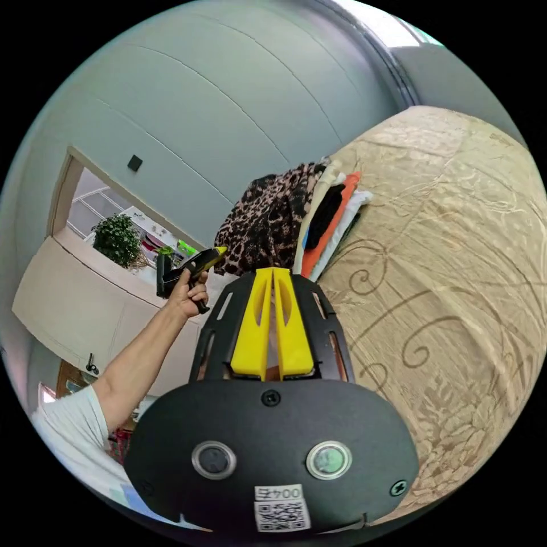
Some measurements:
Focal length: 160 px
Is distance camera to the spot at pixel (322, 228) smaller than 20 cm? No
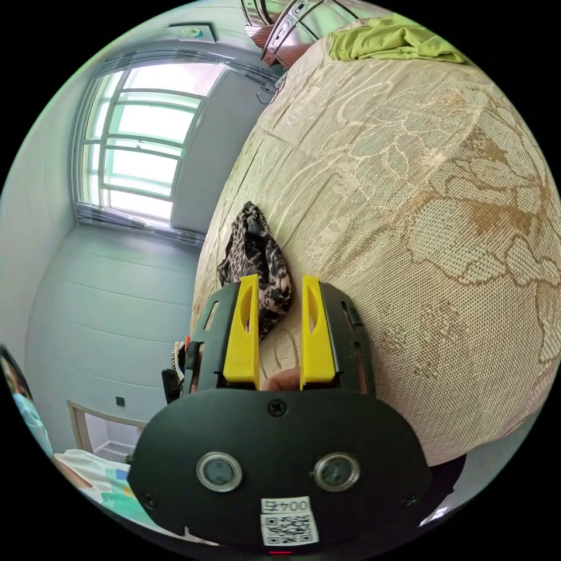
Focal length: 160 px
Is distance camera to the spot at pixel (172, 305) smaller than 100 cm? No
